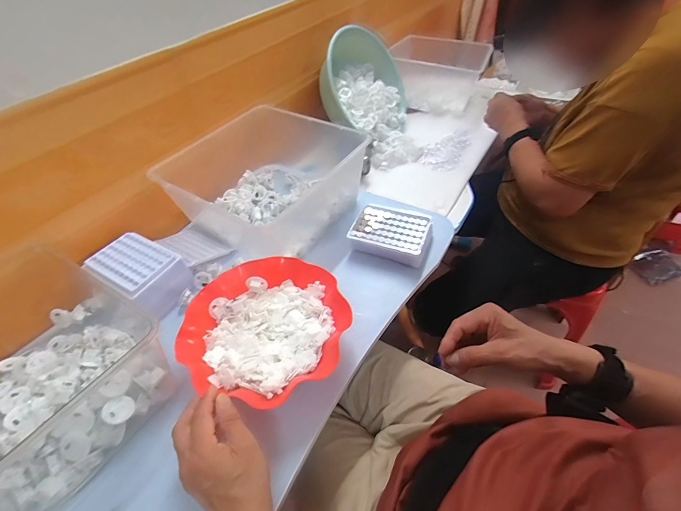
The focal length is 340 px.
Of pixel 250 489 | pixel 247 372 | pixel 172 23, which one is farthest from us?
pixel 172 23

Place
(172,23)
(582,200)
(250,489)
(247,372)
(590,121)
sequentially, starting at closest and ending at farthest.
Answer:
(250,489) → (247,372) → (590,121) → (582,200) → (172,23)

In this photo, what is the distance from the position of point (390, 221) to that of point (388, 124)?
1.538 ft

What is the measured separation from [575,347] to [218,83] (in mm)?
820

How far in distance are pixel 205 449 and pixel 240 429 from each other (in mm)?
38

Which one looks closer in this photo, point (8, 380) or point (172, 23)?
point (8, 380)

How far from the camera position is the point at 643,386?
1.190 ft

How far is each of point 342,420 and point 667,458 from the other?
439 mm

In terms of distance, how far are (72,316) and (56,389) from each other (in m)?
0.16

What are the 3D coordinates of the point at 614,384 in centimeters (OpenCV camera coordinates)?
(30.2, 14.2, 37.0)

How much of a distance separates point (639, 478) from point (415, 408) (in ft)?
1.00

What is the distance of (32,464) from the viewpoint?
38.1 cm

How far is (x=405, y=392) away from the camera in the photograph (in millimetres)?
536

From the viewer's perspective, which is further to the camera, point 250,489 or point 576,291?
point 576,291

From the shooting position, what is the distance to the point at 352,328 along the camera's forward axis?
0.51 metres

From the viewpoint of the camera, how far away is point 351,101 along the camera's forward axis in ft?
2.87

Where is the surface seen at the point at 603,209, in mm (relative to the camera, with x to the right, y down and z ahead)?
(536, -93, 687)

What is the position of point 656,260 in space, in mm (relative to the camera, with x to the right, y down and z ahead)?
(1377, 20, 1467)

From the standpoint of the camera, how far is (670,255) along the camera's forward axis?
1477mm

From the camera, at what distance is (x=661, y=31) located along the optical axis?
538mm

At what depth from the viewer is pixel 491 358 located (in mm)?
383

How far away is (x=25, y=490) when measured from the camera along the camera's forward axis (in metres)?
0.36

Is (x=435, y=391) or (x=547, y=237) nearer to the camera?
(x=435, y=391)
